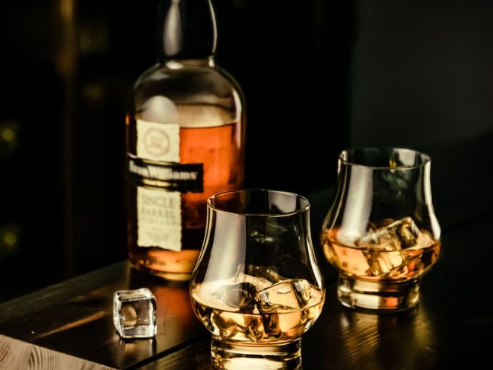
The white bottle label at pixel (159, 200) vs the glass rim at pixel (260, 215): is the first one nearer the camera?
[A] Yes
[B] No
B
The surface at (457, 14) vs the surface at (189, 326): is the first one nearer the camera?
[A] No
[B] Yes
A
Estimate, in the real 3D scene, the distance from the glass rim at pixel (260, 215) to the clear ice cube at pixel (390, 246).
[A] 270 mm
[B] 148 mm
B
